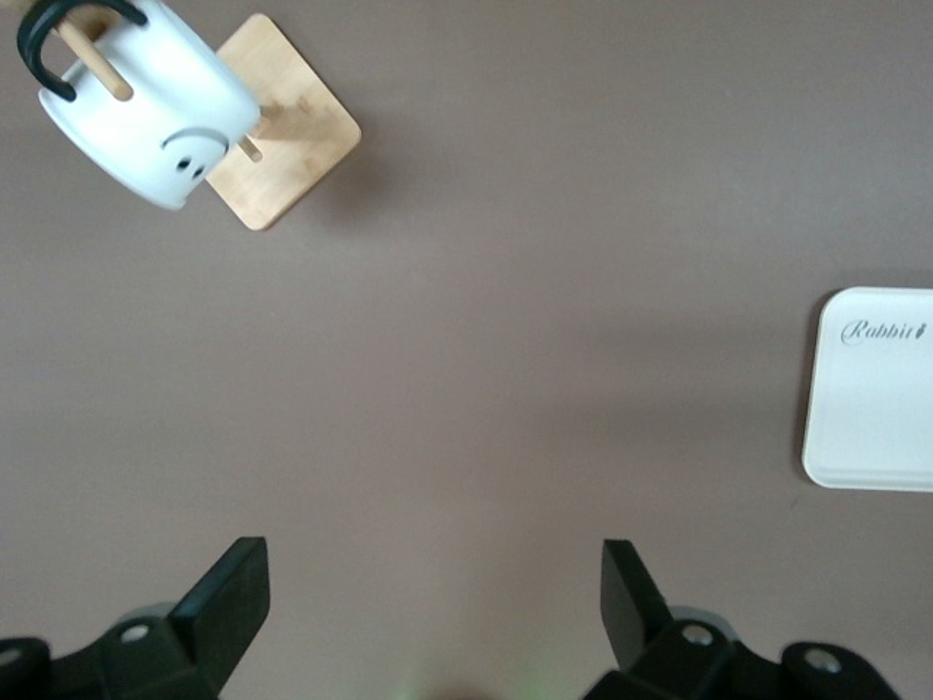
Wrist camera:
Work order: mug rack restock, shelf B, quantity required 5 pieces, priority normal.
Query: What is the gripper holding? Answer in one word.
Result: Nothing
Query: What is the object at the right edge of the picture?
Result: A white tray
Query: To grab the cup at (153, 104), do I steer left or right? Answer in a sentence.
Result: From the hand's current position, the cup at (153, 104) is to the left.
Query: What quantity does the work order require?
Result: 5 pieces
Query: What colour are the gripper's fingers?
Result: Black
